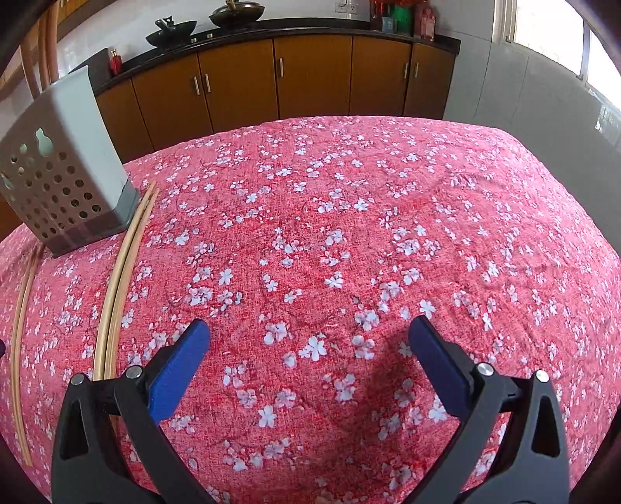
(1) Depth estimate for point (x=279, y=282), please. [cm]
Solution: Estimated at 13.0 cm.
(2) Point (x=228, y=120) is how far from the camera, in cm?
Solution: It's roughly 110.7 cm from the lens.
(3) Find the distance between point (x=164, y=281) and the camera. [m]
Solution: It's roughly 0.130 m from the lens.
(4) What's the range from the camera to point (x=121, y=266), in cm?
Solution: 13.3 cm or so.
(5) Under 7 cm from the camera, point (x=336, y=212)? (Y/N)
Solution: N
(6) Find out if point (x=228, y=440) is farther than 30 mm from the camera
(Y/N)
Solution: Y
